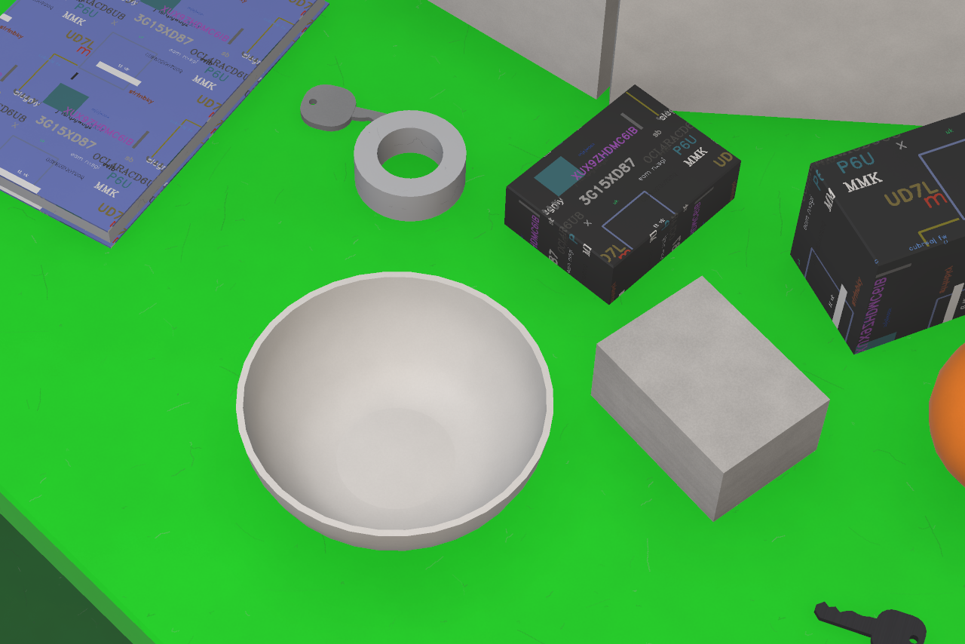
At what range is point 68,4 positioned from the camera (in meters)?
1.140

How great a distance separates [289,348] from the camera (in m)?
0.994

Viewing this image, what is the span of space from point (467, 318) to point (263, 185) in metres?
0.149

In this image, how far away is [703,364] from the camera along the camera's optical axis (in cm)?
98.6

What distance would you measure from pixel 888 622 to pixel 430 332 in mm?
240

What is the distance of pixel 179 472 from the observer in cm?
99.5

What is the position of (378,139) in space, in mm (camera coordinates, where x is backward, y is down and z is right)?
(-1085, -89, -51)

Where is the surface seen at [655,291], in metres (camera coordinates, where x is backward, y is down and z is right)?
(-1.059, -0.014, 0.082)

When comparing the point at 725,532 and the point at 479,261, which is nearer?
the point at 725,532

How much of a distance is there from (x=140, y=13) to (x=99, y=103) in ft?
0.205

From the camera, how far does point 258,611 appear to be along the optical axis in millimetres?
956

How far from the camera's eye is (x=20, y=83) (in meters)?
1.108

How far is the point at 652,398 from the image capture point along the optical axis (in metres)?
0.975

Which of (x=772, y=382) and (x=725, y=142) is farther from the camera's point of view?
(x=725, y=142)

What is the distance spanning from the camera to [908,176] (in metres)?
1.013

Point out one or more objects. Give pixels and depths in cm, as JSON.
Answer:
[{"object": "key", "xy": [877, 627], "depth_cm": 95.4}]

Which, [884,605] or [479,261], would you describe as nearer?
[884,605]

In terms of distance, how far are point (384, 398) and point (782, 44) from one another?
0.261 metres
